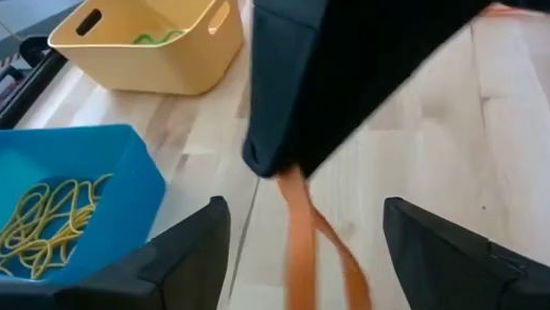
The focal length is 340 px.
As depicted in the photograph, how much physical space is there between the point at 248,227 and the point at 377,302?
0.11 m

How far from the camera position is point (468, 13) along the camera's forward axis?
6.6cm

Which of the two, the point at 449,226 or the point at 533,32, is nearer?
the point at 449,226

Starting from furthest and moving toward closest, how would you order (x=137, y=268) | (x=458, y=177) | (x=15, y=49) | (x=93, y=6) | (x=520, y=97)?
(x=15, y=49)
(x=93, y=6)
(x=520, y=97)
(x=458, y=177)
(x=137, y=268)

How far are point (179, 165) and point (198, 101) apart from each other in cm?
8.3

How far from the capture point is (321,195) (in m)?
0.27

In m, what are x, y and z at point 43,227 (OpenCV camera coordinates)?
(-0.216, 0.068, 0.320)

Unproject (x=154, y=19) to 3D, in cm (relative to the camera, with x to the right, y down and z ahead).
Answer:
(-16.5, -18.5, 46.7)

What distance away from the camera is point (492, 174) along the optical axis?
0.24 meters

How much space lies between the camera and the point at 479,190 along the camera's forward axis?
0.23m

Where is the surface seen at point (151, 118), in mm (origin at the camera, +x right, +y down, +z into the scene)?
(-137, -40, 380)

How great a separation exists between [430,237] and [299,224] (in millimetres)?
31

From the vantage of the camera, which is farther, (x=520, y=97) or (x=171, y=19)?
(x=171, y=19)

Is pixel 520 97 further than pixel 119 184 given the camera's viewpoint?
Yes

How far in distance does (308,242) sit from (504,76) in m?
0.29

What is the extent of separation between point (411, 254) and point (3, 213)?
0.39 m

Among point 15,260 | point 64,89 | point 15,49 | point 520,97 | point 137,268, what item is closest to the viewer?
point 137,268

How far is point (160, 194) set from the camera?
0.992ft

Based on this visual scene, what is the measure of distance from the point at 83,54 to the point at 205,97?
13.3cm

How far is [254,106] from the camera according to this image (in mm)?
78

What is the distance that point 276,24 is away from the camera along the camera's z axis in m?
0.07

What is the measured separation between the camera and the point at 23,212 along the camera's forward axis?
34.1 cm

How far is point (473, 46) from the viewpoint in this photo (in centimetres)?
31.6
